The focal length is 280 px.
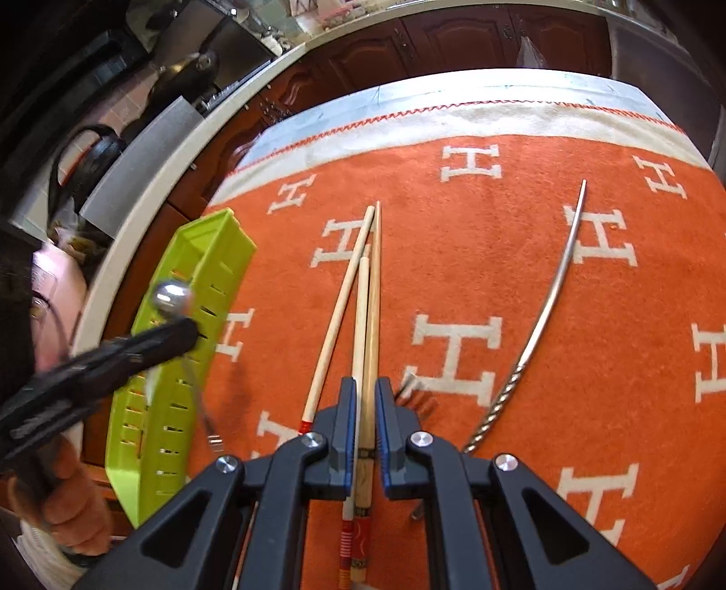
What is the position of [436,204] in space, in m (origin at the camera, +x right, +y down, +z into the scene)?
(0.049, -0.074, 0.174)

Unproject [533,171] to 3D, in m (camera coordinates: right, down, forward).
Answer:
(0.120, -0.100, 0.151)

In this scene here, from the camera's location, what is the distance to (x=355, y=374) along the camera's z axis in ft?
0.469

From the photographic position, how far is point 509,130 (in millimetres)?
175

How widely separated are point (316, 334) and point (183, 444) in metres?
0.153

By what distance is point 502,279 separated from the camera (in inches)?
5.30

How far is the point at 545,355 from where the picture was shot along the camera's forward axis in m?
0.111

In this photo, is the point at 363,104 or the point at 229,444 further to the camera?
the point at 363,104

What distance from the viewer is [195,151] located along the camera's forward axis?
1.291 ft

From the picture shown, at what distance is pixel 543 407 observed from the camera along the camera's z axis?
0.334 ft

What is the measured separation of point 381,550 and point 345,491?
7.9 cm

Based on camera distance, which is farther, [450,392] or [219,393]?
[219,393]

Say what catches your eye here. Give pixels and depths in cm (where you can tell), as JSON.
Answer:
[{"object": "tray", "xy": [204, 254]}, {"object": "fork", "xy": [415, 393], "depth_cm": 13.1}, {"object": "long thin metal skewer", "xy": [544, 314], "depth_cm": 11.5}, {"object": "orange cloth", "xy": [477, 204], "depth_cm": 15.9}]

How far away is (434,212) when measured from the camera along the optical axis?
0.562 ft

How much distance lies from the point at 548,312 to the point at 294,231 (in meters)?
0.199

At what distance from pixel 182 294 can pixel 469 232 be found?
0.551 ft

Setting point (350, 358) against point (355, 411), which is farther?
point (350, 358)

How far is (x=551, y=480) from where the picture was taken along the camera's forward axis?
0.085m
